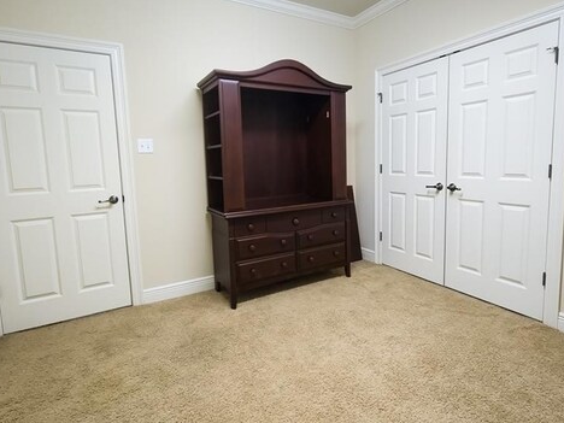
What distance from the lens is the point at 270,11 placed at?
10.8 feet

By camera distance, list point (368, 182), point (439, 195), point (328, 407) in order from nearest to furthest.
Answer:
point (328, 407) → point (439, 195) → point (368, 182)

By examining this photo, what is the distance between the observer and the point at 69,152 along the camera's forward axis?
2.64 meters

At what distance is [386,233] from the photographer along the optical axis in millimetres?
3639

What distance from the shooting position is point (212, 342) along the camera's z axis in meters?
2.32

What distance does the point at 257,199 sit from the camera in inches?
134

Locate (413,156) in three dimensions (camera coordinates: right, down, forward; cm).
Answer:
(123, -52, 322)

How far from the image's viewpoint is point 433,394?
67.2 inches

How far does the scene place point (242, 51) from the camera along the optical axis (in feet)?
10.5

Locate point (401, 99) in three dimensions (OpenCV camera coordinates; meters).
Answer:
(1.14, -1.07, 3.29)

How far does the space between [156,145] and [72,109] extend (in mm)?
606

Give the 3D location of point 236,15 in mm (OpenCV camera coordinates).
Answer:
(-395, -1745, 3135)

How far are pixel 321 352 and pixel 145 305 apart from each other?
1601 mm

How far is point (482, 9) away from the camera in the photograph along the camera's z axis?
2.54 meters

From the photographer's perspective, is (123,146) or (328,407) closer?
(328,407)

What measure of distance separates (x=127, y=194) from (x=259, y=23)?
6.37 feet

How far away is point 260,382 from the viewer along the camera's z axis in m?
1.88

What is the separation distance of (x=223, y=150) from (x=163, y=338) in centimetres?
141

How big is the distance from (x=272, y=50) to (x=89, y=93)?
64.5 inches

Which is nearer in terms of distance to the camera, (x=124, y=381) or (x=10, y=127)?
(x=124, y=381)

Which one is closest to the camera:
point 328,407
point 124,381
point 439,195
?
point 328,407

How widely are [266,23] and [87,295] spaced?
9.22 ft

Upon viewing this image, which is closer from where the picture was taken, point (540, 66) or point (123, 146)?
point (540, 66)
